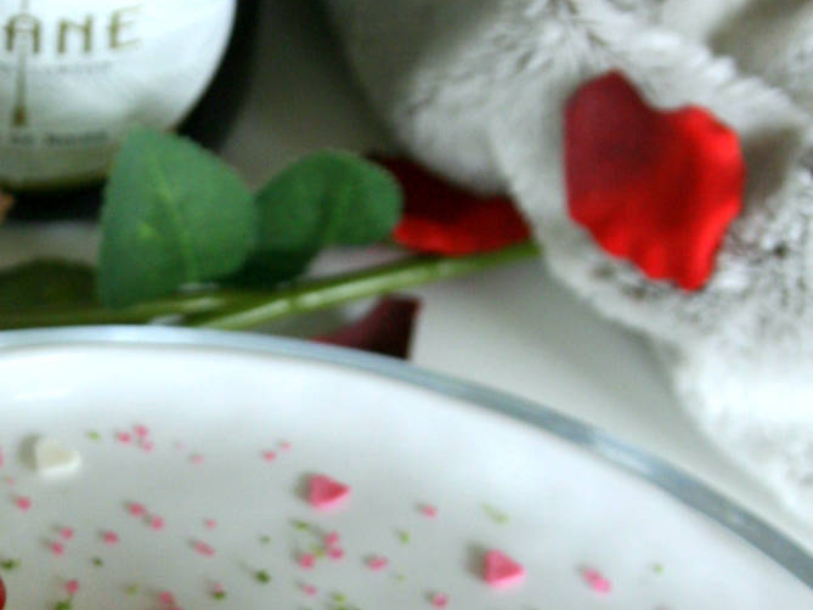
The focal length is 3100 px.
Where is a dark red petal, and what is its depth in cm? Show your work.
Position in the image: (649, 178)
Opposite edges: (582, 86), (715, 263)
Size in pixels = sqrt((715 - 582)**2 + (263 - 86)**2) = 221 px
Real size ~ 3.6 cm
Distance = focal length * real size / size in pixels = 3100 * 3.6 / 221 = 50.5 cm
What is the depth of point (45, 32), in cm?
50.0
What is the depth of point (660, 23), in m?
0.528
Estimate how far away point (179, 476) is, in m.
0.480
